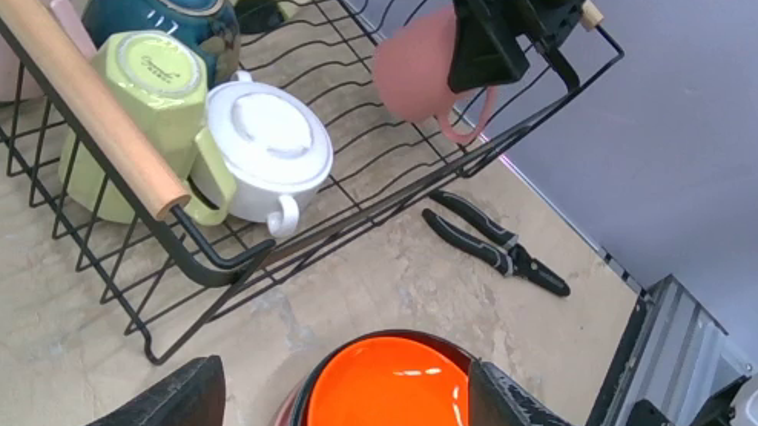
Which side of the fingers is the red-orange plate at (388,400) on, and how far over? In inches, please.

0.6 right

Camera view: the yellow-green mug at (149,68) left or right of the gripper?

left

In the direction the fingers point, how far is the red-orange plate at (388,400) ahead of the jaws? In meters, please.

0.159

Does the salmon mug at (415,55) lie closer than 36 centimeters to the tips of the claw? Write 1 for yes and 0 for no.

0

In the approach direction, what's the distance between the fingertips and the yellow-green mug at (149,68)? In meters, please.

0.258

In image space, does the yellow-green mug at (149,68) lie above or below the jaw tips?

above

